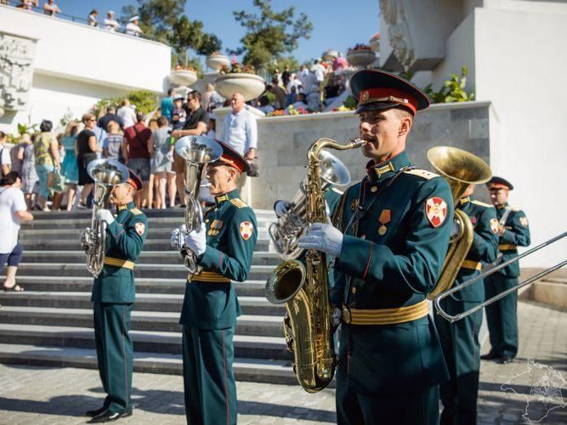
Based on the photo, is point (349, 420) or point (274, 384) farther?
point (274, 384)

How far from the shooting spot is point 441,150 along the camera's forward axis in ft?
17.5

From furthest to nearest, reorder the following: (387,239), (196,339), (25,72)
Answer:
1. (25,72)
2. (196,339)
3. (387,239)

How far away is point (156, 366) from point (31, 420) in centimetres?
182

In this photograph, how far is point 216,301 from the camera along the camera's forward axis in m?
4.69

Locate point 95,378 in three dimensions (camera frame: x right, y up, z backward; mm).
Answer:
(-2263, -2002, -7255)

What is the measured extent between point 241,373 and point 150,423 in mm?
1584

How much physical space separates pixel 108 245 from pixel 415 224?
3.95 metres

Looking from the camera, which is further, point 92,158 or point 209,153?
point 92,158

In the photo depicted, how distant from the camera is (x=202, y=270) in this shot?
15.6 ft

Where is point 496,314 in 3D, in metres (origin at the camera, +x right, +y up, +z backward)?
(2.89, -1.39, -8.18)

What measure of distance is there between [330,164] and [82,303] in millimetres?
5260

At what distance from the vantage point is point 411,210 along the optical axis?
286 cm

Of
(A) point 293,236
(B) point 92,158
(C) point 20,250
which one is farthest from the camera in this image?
(B) point 92,158

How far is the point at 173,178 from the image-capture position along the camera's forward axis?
42.2ft

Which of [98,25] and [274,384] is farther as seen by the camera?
[98,25]

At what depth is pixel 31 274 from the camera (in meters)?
11.0

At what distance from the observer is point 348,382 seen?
116 inches

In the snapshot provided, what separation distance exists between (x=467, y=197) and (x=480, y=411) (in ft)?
6.97

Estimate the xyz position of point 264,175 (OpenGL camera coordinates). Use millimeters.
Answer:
(-403, 797, -12977)

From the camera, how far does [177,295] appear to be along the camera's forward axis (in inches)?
363

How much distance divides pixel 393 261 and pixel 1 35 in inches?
1180

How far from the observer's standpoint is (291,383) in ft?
22.2
